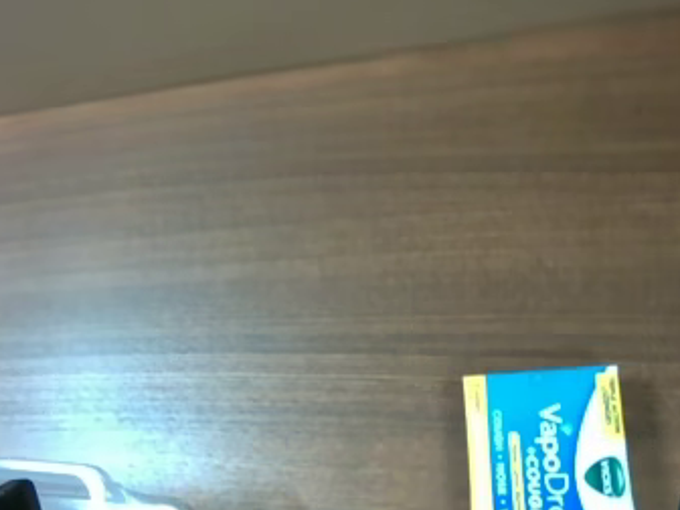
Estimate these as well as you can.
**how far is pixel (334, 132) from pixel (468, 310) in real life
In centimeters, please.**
17.2 cm

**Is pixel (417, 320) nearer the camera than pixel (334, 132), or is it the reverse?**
pixel (417, 320)

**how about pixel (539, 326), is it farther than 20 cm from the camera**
yes

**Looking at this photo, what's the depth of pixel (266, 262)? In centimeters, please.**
45.5 cm

